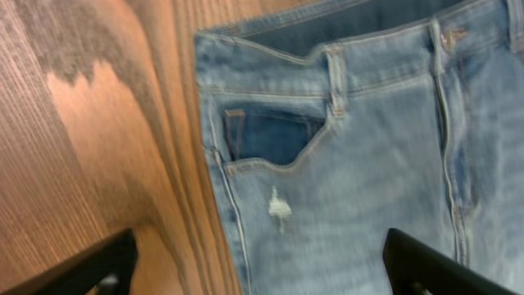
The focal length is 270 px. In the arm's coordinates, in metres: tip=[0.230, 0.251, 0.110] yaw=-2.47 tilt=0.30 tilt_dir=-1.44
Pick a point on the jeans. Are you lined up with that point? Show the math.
Jeans: at (363, 90)
Where the gripper would land: (237, 158)
Error right in the image ~ 0.107 m
Error up in the image ~ 0.057 m
Image right, in the arm's axes = (cos(yaw), sin(yaw)) = (cos(-2.47), sin(-2.47)) = (-0.783, -0.622)
Image up, in the arm's axes = (-sin(yaw), cos(yaw)) = (0.622, -0.783)
Move = error right * image right + error up * image up = 0.107 * (-0.783, -0.622) + 0.057 * (0.622, -0.783) = (-0.048, -0.111) m
New position = tip + move = (0.230, 0.251) + (-0.048, -0.111) = (0.182, 0.140) m
Distance to move = sqrt((-0.048)**2 + (-0.111)**2) = 0.121 m
Lined up (within 0.02 m)? 0.121 >= 0.02, so no
